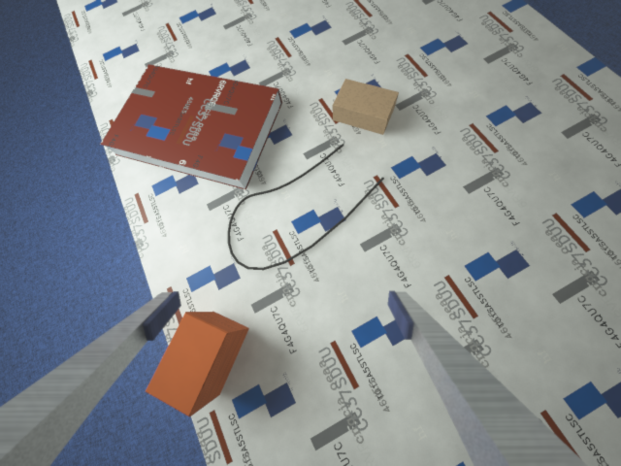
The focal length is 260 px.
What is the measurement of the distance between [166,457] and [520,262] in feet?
3.646

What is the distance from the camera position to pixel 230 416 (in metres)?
0.302

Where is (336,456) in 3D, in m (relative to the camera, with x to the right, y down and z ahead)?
(0.028, 0.245, 0.281)

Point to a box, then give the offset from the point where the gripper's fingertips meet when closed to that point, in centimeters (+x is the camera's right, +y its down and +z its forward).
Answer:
(364,106), offset (8.8, -20.8, 26.2)

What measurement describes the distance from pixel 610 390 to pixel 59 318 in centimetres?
147.6

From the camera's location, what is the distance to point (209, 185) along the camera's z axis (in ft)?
1.291

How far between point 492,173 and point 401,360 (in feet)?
0.919

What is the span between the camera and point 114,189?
1130mm

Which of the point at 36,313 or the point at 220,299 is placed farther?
the point at 36,313

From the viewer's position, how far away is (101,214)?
1101 millimetres

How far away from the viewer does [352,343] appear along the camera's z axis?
31.2cm

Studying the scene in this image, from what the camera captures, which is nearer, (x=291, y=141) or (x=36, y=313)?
(x=291, y=141)

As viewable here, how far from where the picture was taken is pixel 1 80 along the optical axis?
1403mm

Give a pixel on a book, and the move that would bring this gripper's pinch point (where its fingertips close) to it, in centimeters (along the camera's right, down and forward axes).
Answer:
(195,124), offset (-16.5, -19.2, 28.5)

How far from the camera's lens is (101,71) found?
487mm

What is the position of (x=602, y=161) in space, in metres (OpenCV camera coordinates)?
(0.393, -0.096, 0.346)

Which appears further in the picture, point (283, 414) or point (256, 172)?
point (256, 172)

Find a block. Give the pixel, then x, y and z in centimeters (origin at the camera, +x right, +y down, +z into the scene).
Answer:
[197,361], at (-11.3, 12.9, 25.7)

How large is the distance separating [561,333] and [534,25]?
18.86 inches

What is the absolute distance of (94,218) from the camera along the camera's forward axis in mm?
1097
